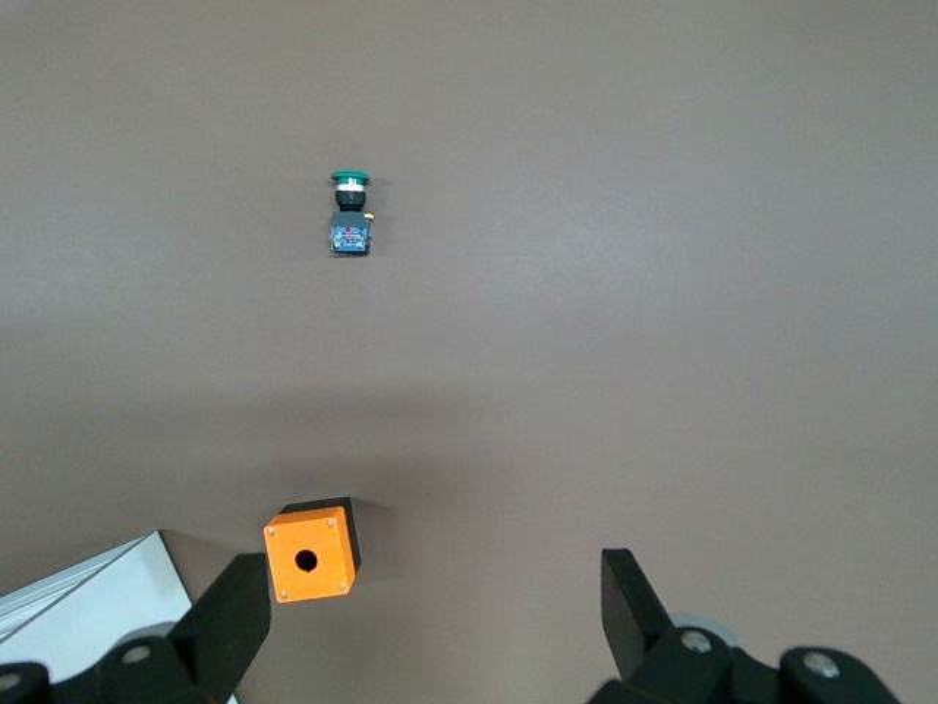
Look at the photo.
sideways move needed to align with the button at pixel [349, 222] (centimeters)?
Answer: left 10.4 centimeters
How far is the button at pixel [349, 222] from me, looking through this camera (centimeters)?
Answer: 54.8 centimeters
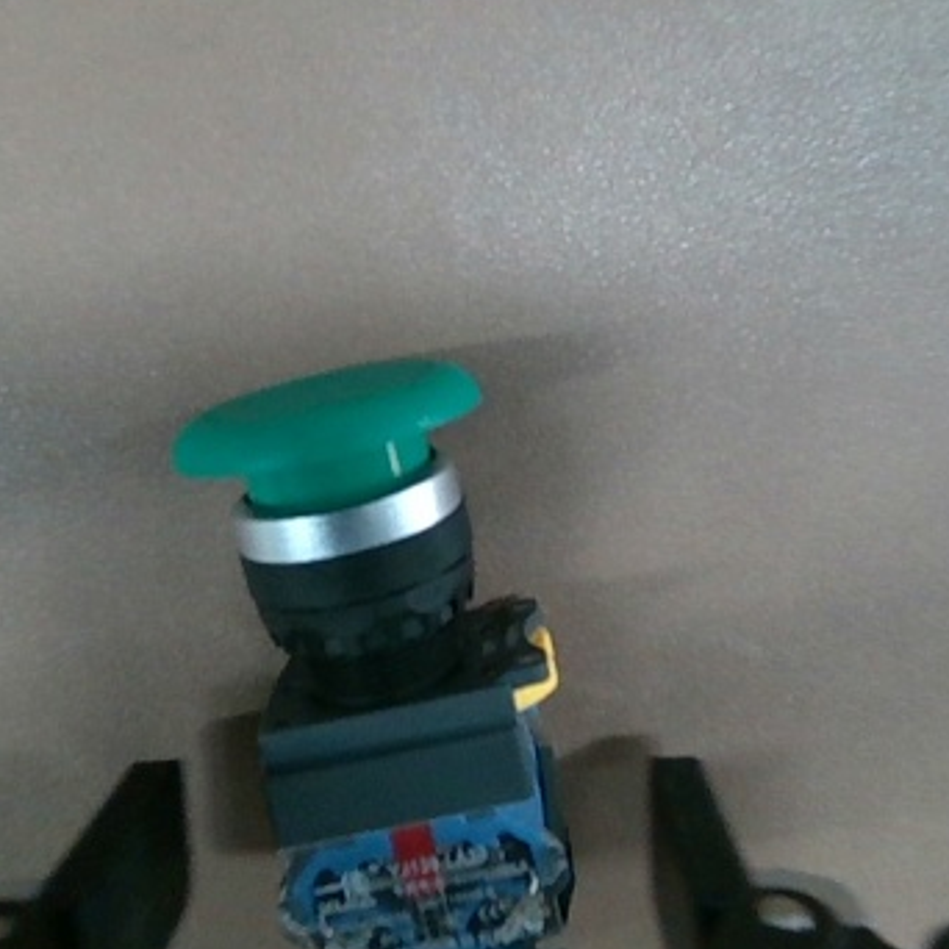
How far is the button at pixel [398, 686] from me, looking through this camera (centimeters)?
Answer: 12.8 centimeters
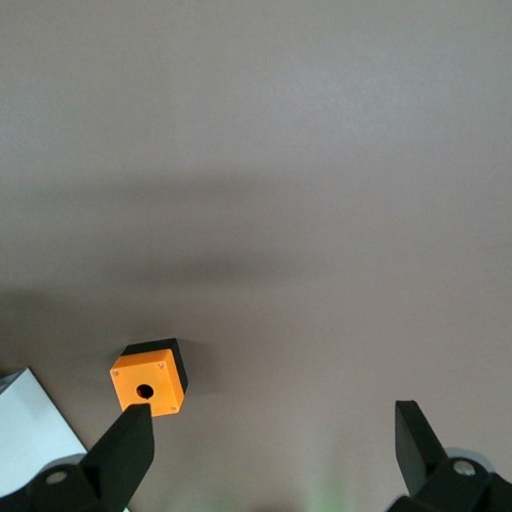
How far is the orange cube at pixel [149, 381] from me, looking through this camera (centimeters)?
Answer: 52.0 centimeters
